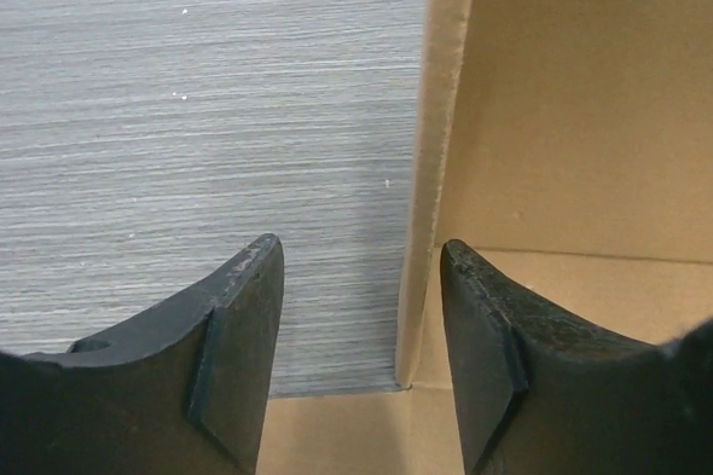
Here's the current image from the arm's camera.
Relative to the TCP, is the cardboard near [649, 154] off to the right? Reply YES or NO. YES
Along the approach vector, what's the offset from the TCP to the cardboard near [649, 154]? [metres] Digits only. 0.044
